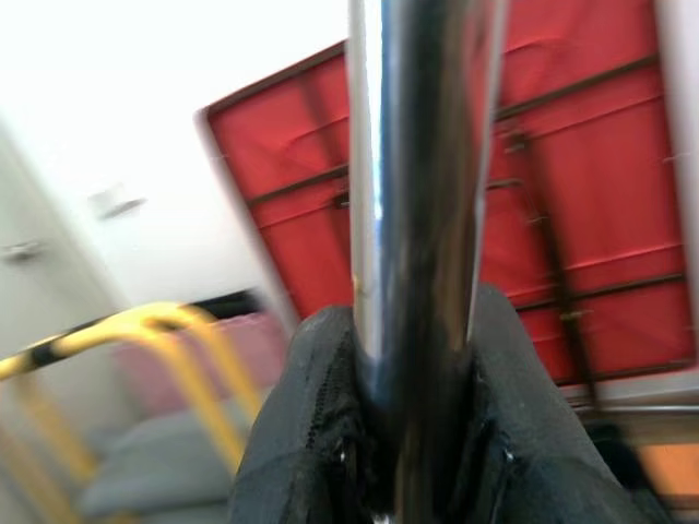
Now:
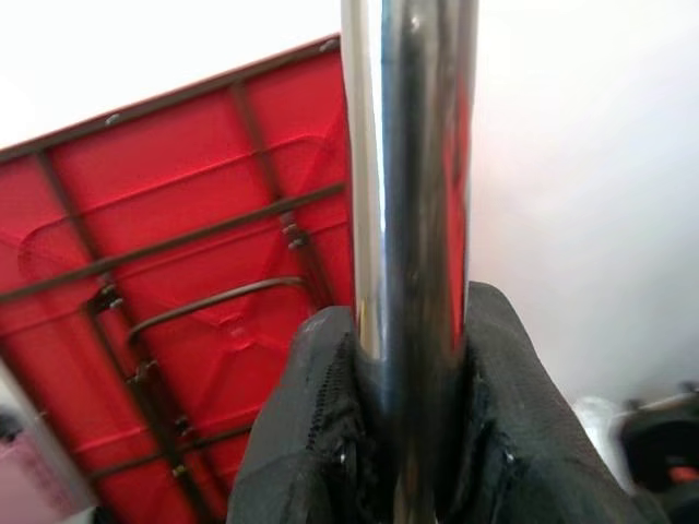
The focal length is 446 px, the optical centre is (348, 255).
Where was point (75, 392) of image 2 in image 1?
[311, 278]
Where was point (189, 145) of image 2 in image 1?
hidden
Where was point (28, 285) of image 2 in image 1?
[284, 187]
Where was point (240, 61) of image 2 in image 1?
out of view
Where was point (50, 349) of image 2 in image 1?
[295, 241]
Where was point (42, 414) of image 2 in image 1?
[286, 293]
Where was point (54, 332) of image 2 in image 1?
[299, 227]
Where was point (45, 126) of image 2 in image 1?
[305, 50]
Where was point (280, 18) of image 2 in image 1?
out of view
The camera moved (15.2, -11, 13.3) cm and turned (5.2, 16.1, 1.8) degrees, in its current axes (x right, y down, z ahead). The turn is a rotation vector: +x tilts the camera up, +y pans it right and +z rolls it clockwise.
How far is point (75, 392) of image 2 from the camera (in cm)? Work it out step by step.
In image 1: (311, 278)
Lens distortion: small
Corrected for the turn = (311, 278) rotated by (-5.2, -16.1, -1.8) degrees = (179, 325)
Disparity in x = 179 - 75 = 104 px
Pixels from centre = 179 - 348 = -169 px
Depth = (focal length · move right - pixels from centre · move ahead) / disparity = (446 · 15.2 - (-169) · 13.3) / 104 = (6779.2 - (-2247.7)) / 104 = 9026.9 / 104 = 86.8 cm
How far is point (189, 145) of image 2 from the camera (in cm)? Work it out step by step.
In image 1: hidden, so can't triangulate
Depth by eye ≈ 74.1 cm
